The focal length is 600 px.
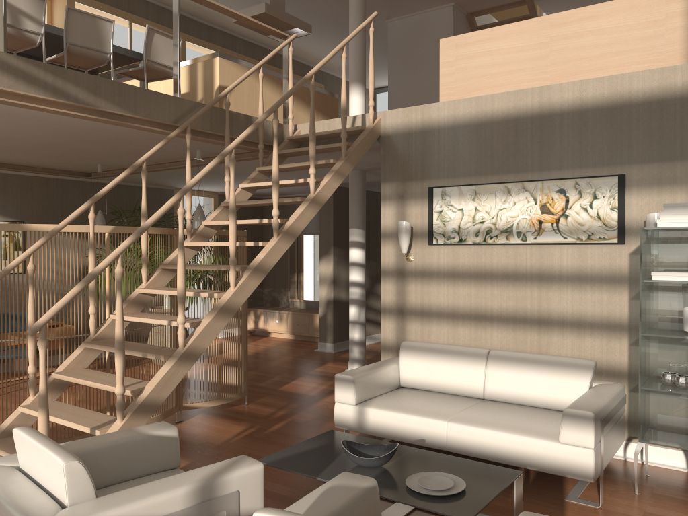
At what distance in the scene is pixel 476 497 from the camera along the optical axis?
282 cm

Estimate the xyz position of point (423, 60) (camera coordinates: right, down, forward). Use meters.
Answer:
(1.21, -3.03, 9.13)

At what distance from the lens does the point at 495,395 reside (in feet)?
13.8

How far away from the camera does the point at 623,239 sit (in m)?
4.17

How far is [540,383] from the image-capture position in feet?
13.3

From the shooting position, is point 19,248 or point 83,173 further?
point 83,173

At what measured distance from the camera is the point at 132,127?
4554 mm

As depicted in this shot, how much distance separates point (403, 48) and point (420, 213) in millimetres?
5120

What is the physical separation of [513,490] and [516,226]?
195 cm

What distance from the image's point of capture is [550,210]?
446cm

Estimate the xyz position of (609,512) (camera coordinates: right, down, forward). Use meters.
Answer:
(1.49, 1.42, 3.34)

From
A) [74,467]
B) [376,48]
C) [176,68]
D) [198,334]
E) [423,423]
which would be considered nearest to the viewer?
[74,467]

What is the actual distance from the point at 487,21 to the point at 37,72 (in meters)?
7.95

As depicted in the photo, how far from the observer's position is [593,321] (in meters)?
4.31

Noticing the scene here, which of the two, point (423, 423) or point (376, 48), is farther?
point (376, 48)

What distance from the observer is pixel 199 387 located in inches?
249

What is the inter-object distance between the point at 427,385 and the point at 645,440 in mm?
1516

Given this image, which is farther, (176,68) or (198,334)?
(176,68)

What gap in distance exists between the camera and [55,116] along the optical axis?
4508 millimetres

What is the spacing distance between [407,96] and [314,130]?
5.12 metres

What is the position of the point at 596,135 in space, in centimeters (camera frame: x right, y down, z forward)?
(181, -88, 428)

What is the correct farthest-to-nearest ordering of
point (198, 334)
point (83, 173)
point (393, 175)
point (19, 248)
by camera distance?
point (83, 173)
point (19, 248)
point (393, 175)
point (198, 334)

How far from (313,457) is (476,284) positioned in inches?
83.9
